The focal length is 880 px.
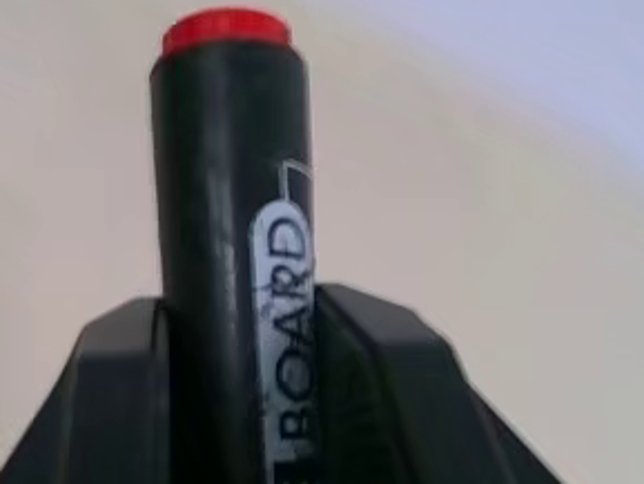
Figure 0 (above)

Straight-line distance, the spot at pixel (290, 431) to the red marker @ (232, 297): 1.4cm.
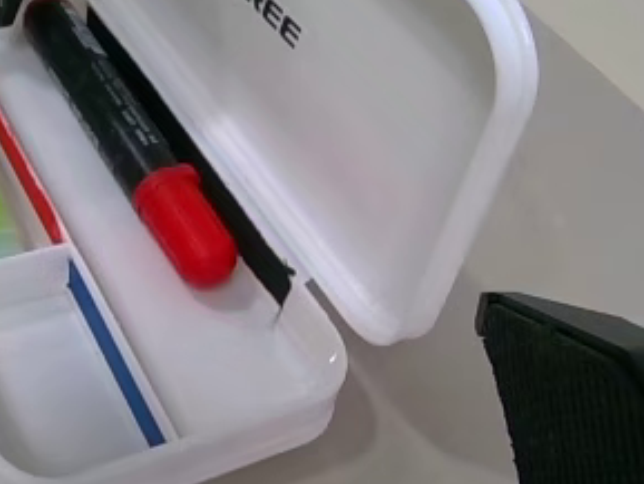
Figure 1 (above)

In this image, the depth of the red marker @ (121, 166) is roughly 23.6cm.
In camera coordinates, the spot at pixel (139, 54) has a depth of 26.4cm.
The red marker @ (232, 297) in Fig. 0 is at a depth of 8.5cm.
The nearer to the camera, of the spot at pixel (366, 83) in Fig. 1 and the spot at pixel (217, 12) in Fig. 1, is the spot at pixel (366, 83) in Fig. 1.
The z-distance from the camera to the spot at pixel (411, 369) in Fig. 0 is 7.7cm.
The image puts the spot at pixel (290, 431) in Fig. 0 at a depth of 8.5cm.
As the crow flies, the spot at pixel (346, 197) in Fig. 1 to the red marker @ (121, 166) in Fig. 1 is 6.9cm.
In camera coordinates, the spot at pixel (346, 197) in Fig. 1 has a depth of 20.4cm.
